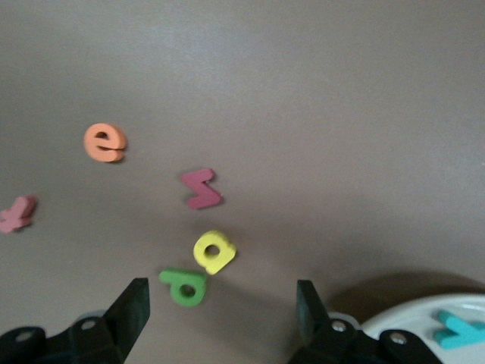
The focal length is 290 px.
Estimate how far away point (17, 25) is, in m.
0.20
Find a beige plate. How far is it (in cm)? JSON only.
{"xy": [409, 319], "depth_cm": 19.4}
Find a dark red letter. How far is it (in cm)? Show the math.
Location: (201, 189)
Opposite edges: (197, 171), (207, 208)
Size in pixels = sqrt((207 - 197)^2 + (208 - 171)^2) = 38 px
Physical size ≈ 2.6 cm
Depth = focal length * physical size / size in pixels = 290 * 2.6 / 38 = 19.8 cm
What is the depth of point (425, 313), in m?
0.19
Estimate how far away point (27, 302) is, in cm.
23.1
